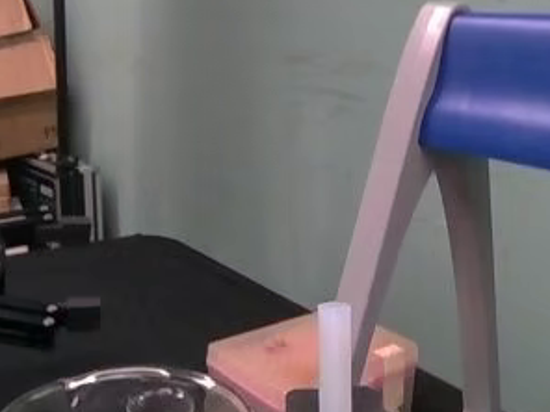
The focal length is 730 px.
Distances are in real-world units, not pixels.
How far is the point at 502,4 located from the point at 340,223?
408mm

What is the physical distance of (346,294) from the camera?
1.212 ft

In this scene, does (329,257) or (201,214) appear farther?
(201,214)

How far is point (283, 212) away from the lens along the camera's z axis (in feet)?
3.88

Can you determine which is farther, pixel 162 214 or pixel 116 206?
pixel 116 206

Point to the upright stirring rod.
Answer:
[333,399]

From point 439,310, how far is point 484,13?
0.63 metres

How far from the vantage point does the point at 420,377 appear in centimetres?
55.9

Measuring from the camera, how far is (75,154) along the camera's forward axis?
1.93 meters

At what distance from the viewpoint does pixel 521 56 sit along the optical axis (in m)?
0.32

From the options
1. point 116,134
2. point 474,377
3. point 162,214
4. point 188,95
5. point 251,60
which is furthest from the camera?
point 116,134

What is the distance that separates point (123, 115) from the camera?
1637 millimetres

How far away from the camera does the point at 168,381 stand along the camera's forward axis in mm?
313

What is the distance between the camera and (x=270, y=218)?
1216 mm

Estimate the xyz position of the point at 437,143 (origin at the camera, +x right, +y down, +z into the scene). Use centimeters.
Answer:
(7.8, -3.0, 35.0)

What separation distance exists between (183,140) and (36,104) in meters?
0.56

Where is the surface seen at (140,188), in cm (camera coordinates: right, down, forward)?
(-29.7, -4.1, 162.7)

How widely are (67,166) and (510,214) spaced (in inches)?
29.50
